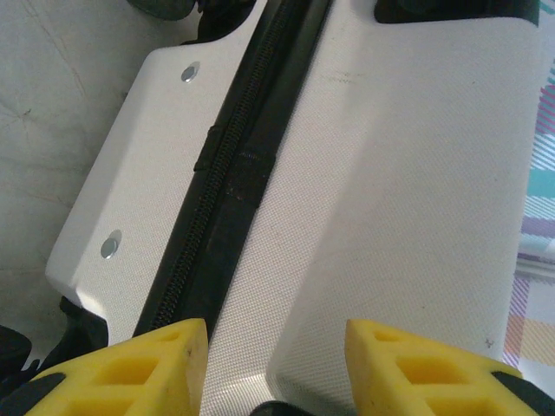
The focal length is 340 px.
Question: Range to the surface at column 33, row 265 in mm? Format: JSON
Answer: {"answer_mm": 199}

Question: Range to the surface at column 55, row 27 in mm? Format: JSON
Answer: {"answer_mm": 190}

Question: Range to the surface at column 84, row 360 in mm? Format: JSON
Answer: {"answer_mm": 68}

Question: Range to the surface at column 20, row 183 in mm? Format: JSON
Answer: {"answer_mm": 187}

Question: Range to the surface at column 241, row 395 in mm? Format: JSON
Answer: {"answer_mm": 113}

